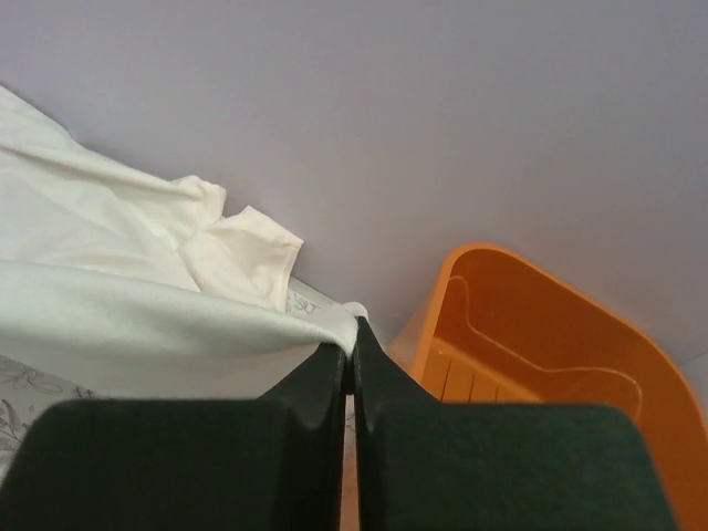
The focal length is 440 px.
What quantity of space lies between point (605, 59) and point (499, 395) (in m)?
0.36

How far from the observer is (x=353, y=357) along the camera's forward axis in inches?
4.22

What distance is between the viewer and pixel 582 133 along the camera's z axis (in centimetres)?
33.7

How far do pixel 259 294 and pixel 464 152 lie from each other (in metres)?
0.26

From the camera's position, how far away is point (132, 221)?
462 millimetres

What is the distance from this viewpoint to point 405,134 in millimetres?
383

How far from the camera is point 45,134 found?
0.48 metres

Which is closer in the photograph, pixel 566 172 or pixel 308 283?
pixel 566 172

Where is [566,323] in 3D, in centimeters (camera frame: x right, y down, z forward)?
(21.9, 5.5, 44.6)

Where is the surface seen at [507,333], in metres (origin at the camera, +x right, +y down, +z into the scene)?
(0.170, 0.070, 0.481)

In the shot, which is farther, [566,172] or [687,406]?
[687,406]

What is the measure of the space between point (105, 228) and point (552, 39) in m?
0.44

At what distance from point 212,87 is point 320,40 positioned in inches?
4.84

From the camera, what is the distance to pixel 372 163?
1.350ft

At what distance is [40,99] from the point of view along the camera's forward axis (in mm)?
491

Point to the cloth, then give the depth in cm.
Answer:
(133, 299), 14.0 cm

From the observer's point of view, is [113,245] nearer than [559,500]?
No

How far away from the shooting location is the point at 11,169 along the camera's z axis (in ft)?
1.45
